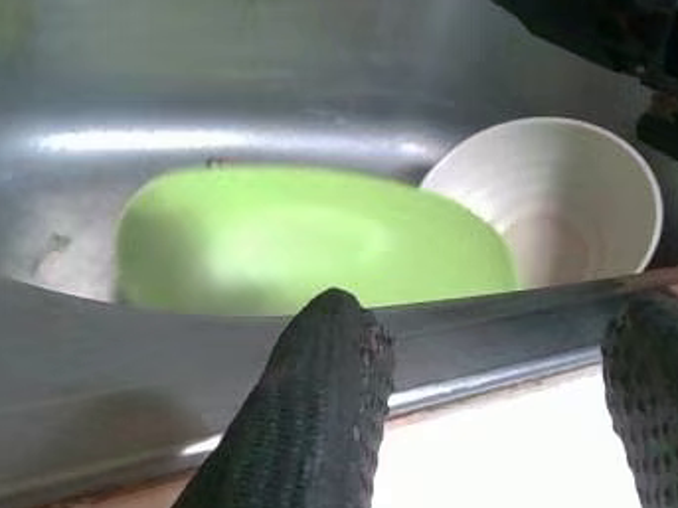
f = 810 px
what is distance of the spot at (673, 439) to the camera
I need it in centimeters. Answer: 7.5 centimeters
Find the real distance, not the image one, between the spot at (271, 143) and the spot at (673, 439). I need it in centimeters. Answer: 49.1 centimeters
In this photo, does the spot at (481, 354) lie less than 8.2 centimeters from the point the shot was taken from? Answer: no
